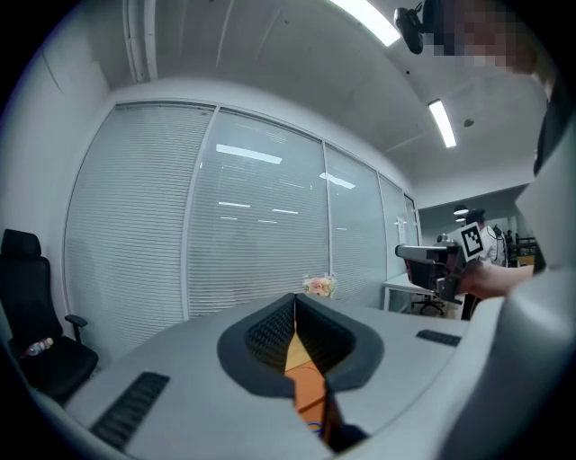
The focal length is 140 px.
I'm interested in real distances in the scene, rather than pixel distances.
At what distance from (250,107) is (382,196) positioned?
2.044 m

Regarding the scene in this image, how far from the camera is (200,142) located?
797mm

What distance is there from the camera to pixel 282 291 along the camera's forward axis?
0.933m

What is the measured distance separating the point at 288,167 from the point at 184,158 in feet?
2.620

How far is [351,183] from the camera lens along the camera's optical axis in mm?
1461

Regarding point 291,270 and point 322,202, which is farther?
point 322,202

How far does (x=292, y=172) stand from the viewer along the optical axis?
1.108m

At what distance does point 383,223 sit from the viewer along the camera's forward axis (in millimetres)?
1705

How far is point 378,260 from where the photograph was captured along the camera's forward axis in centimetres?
153.2

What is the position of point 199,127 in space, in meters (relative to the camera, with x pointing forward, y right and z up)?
(0.797, -0.706, 0.798)

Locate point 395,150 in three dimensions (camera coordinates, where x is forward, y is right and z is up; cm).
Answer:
(254.4, 257.5, 191.7)

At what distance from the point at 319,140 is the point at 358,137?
40.30 inches

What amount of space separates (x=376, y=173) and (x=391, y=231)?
92.0cm

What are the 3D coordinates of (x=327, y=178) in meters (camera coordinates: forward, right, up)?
(1.283, 0.372, 0.505)

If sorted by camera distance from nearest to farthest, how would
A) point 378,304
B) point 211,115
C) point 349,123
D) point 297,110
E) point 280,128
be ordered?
point 211,115 < point 280,128 < point 297,110 < point 378,304 < point 349,123

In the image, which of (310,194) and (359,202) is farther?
(359,202)

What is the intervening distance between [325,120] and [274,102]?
2.320ft

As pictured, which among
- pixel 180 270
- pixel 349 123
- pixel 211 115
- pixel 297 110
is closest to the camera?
pixel 180 270

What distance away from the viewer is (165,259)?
635mm

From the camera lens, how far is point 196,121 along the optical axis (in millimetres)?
787

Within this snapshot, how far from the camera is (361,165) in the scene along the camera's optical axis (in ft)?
5.429

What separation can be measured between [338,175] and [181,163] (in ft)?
4.696
